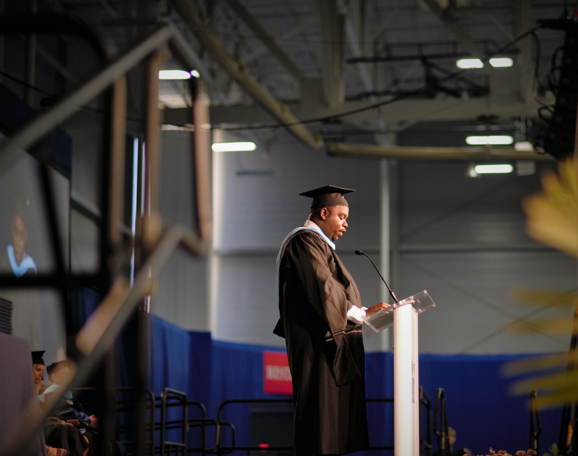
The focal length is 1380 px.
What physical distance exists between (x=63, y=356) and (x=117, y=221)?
975 cm

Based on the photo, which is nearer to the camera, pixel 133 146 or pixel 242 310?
pixel 133 146

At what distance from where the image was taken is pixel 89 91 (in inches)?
82.2

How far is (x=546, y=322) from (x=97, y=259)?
0.94m

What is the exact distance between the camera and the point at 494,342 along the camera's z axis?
90.1ft

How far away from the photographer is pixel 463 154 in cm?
2133

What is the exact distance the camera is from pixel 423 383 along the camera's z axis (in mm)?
19609

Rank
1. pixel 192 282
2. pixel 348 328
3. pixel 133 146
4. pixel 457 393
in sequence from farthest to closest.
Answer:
pixel 192 282, pixel 457 393, pixel 348 328, pixel 133 146

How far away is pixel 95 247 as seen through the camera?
2.24 m

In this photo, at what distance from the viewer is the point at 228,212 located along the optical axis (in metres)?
30.6

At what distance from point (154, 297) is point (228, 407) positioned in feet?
58.3

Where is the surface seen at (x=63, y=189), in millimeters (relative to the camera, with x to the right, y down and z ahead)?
(-1879, -323, 11437)

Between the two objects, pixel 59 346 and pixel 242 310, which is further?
pixel 242 310

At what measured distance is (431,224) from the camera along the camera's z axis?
29219mm

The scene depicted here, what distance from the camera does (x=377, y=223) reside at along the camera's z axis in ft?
97.1

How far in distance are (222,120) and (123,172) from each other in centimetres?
2049

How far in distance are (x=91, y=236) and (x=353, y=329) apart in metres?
15.9

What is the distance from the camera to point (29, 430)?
1.94 metres

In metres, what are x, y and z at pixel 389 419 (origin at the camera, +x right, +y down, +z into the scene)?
(1.41, 2.70, 19.34)

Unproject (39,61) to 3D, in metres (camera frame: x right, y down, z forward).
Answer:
(-4.00, -2.67, 22.09)

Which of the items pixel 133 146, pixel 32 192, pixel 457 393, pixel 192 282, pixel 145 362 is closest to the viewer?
pixel 145 362

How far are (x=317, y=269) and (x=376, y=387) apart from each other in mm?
12790

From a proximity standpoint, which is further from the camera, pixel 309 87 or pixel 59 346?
pixel 309 87
